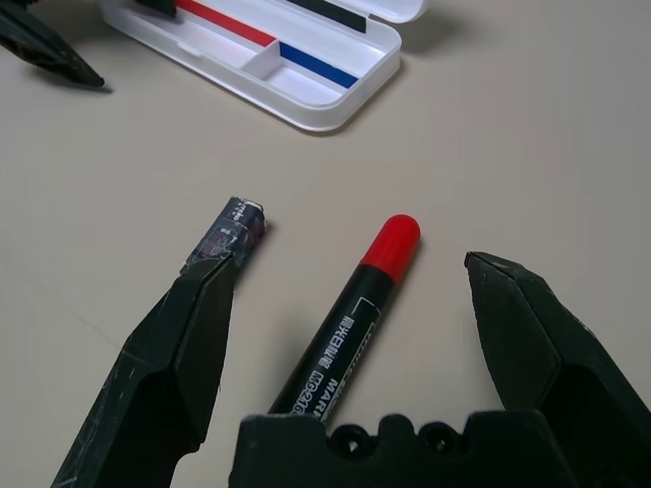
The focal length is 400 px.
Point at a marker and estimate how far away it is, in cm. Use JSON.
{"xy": [351, 325], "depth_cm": 14.7}
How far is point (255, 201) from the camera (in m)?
0.19
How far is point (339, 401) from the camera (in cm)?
14.7
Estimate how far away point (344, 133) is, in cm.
21.5
